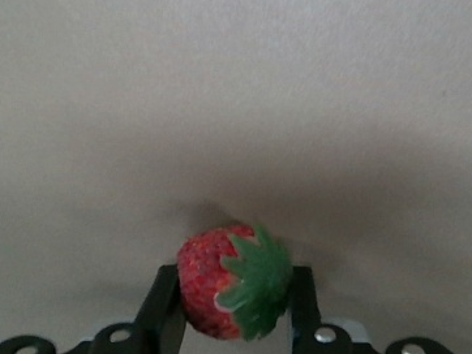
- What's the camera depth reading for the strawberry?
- 13.6 cm
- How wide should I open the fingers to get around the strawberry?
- 3.0 cm
